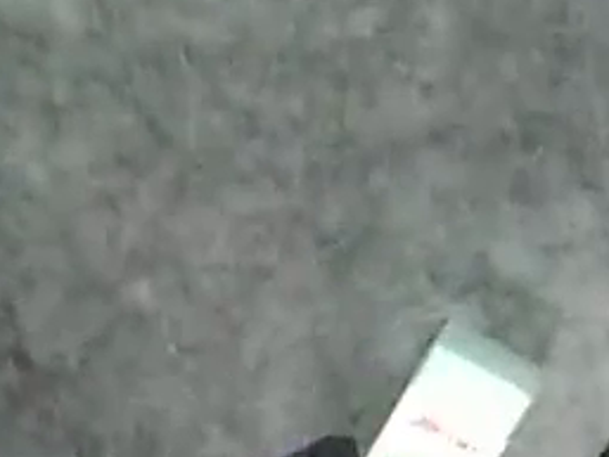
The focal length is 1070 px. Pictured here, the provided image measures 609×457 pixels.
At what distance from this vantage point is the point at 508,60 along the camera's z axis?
0.510 ft

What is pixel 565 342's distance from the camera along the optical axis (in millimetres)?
158

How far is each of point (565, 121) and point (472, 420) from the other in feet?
0.151

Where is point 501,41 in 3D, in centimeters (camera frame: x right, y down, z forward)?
(2.9, -2.7, 15.5)

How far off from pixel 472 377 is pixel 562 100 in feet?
0.140

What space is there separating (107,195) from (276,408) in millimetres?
42

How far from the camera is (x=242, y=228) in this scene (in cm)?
16.9

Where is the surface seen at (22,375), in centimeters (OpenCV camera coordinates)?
(-4.5, 2.4, 18.1)

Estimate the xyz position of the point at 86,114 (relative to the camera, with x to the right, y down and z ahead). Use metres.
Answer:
(-0.033, -0.017, 0.173)

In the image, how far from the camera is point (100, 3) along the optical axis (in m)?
0.170

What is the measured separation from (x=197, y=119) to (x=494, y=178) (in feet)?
0.152

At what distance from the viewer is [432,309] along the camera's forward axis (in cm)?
16.3

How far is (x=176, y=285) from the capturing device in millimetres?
173

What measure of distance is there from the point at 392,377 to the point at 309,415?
15mm

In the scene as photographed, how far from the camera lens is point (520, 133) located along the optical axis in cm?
15.6

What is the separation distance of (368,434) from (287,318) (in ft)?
0.073

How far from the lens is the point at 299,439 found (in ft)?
0.559

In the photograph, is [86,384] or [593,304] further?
[86,384]

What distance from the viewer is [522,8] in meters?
0.154
